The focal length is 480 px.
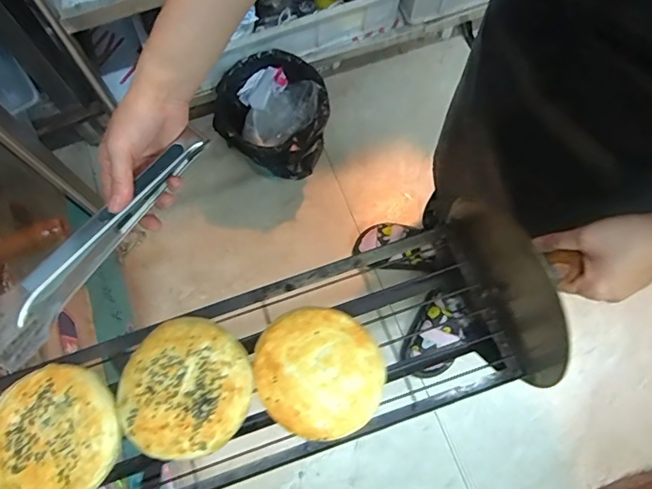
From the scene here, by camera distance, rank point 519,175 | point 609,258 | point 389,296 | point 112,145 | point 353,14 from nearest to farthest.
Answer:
point 112,145
point 609,258
point 389,296
point 519,175
point 353,14

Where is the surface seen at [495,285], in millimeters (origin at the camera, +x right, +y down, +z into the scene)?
(156, 38, 462)

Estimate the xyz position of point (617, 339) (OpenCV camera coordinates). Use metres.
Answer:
(0.636, 0.208, 1.114)

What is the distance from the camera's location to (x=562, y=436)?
106.0 centimetres

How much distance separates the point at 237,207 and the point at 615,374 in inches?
36.54

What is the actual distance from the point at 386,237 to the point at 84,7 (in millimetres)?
755

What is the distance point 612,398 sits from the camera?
3.557 ft

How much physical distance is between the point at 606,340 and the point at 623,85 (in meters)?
0.800

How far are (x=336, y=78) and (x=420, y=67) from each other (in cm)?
23.6

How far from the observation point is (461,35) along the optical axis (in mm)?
1319

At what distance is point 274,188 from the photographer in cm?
121.5

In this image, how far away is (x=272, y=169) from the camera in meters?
1.076

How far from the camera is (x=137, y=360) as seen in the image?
1.366ft

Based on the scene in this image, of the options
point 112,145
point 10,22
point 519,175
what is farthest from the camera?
point 10,22

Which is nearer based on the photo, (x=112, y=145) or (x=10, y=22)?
(x=112, y=145)

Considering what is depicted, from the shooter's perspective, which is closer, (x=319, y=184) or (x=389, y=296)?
(x=389, y=296)

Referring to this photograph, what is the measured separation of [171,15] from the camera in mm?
367

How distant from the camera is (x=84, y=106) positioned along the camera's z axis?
1.014 meters

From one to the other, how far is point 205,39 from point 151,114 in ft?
0.255

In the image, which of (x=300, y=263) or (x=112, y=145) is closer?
(x=112, y=145)

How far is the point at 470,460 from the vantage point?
3.428 feet

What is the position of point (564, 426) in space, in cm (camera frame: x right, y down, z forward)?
(50.1, 38.6, 106.6)

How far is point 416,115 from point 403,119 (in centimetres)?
3.5
